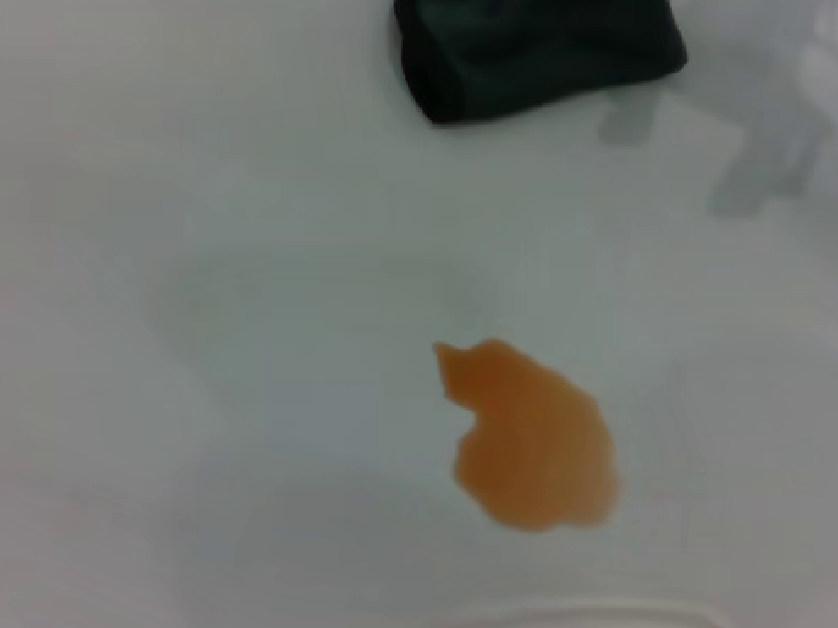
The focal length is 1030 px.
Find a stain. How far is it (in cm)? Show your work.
Pixel: (535, 456)
Opposite edges: (459, 443), (602, 420)
Apparent span = √((602 − 459)² + (443 − 420)²) = 145 px
Actual span ≈ 4.5 cm
Distance from the camera = focal length × actual span / apparent span = 1030 × 4.5 / 145 = 32.0 cm
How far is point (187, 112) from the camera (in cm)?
37.8
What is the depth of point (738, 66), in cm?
41.9
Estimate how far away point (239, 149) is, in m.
0.369
